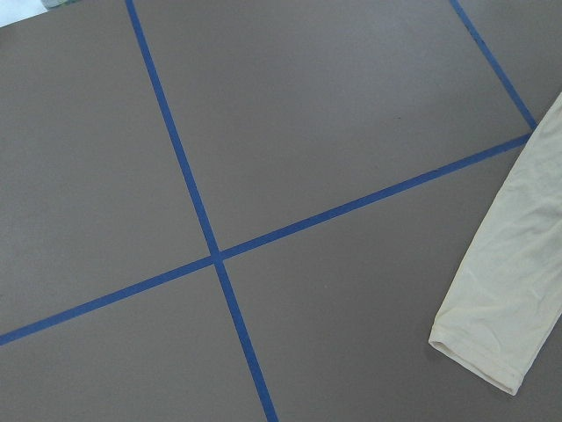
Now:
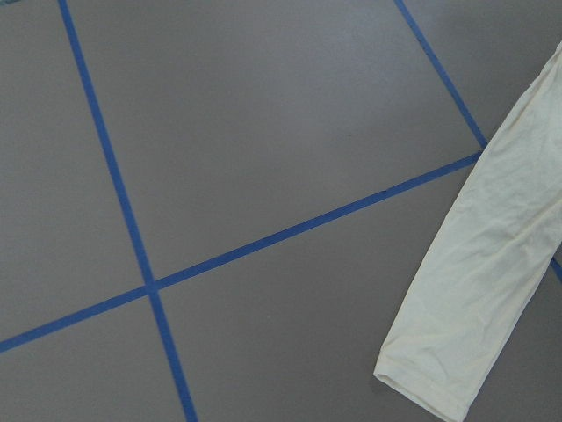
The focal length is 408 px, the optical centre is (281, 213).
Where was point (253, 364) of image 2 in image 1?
[312, 330]
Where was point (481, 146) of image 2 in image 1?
[531, 127]
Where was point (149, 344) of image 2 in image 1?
[215, 309]
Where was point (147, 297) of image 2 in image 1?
[213, 266]
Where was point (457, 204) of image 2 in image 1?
[508, 182]
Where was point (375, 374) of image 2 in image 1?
[430, 341]
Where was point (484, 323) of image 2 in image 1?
[537, 296]
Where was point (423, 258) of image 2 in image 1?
[475, 234]
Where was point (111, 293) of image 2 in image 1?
[180, 262]
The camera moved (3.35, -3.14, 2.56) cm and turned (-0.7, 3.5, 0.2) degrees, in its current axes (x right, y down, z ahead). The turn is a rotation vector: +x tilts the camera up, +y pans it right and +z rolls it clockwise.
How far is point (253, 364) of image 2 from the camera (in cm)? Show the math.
Same point in image 1: (312, 330)
Lens distortion: small
Corrected for the turn = (312, 330) rotated by (0.7, -3.5, -0.2) degrees = (287, 324)
Disparity in y = 324 - 364 = -40 px
Pixels from centre = 324 - 213 = 111 px
Depth = (focal length * move down - pixels from centre * move ahead) / disparity = (408 * (-3.14) - 111 * 2.56) / (-40) = (-1281.12 - 284.16) / (-40) = -1565.28 / (-40) = 39.1 cm
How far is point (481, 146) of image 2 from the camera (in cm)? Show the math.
Same point in image 1: (531, 127)
Lens distortion: small
Corrected for the turn = (531, 127) rotated by (0.7, -3.5, -0.2) degrees = (498, 124)
Disparity in y = 124 - 146 = -22 px
Pixels from centre = 124 - 213 = -89 px
Depth = (focal length * move down - pixels from centre * move ahead) / disparity = (408 * (-3.14) - (-89) * 2.56) / (-22) = (-1281.12 - (-227.84)) / (-22) = -1053.28 / (-22) = 47.9 cm
